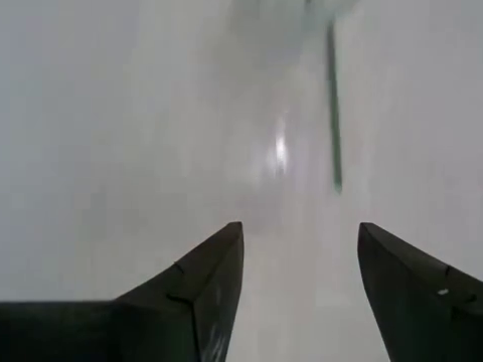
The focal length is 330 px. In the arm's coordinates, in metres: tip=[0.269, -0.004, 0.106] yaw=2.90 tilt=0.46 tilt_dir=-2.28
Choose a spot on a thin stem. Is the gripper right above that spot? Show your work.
Thin stem: pixel (333, 101)
Where the gripper would land: (252, 219)
Error right in the image ~ 0.057 m
Error up in the image ~ 0.082 m
Image right, in the arm's axes = (cos(yaw), sin(yaw)) = (cos(2.90), sin(2.90)) = (-0.971, 0.239)
Image up, in the arm's axes = (-sin(yaw), cos(yaw)) = (-0.239, -0.971)
Move = error right * image right + error up * image up = 0.057 * (-0.971, 0.239) + 0.082 * (-0.239, -0.971) = (-0.075, -0.066) m
Target = tip + move = (0.269, -0.004) + (-0.075, -0.066) = (0.194, -0.070) m
Length of the move = sqrt((-0.075)**2 + (-0.066)**2) = 0.100 m
Lined up (within 0.02 m)? 0.100 >= 0.02, so no
